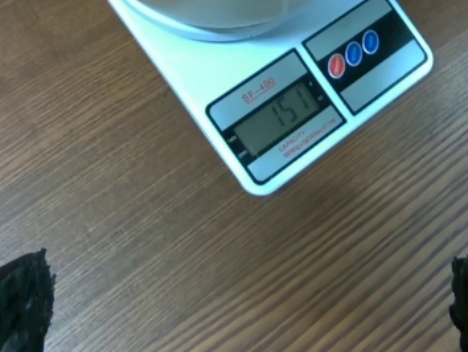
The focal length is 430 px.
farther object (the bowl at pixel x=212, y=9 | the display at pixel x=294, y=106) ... display
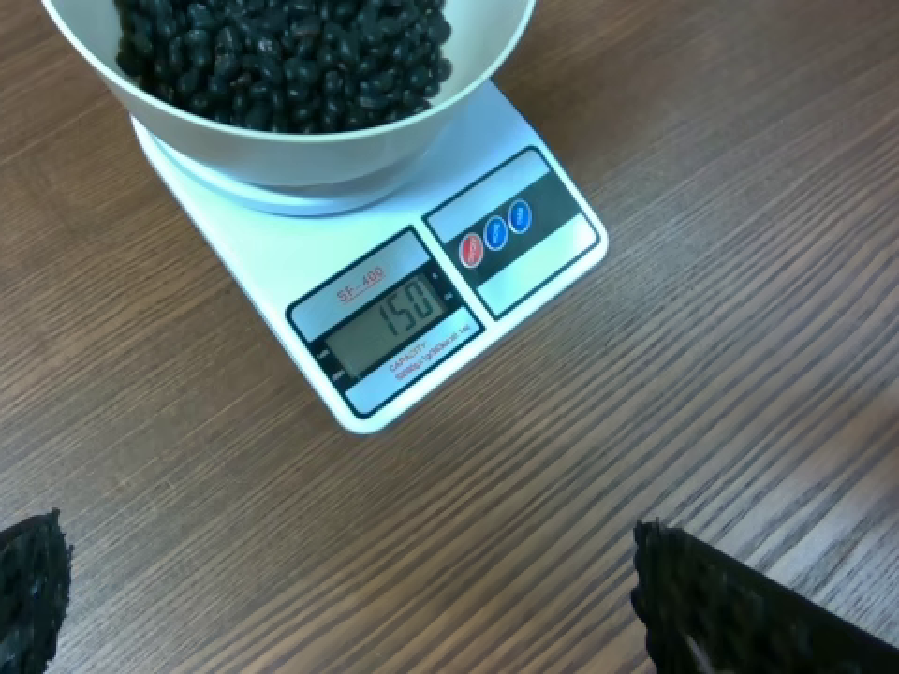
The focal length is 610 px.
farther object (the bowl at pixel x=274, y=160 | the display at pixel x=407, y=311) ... display
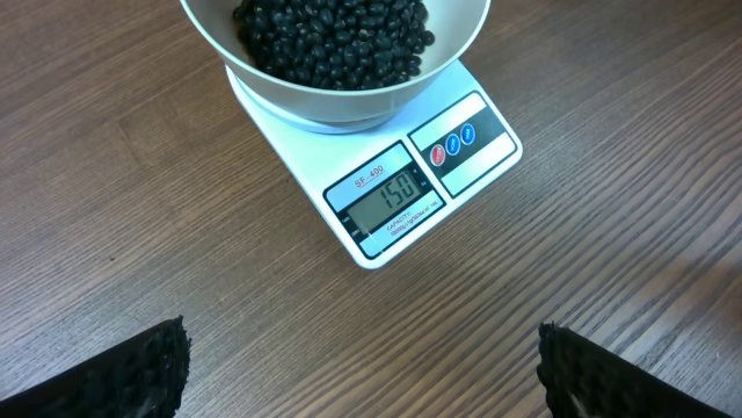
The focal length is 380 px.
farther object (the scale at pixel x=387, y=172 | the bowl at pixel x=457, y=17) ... scale
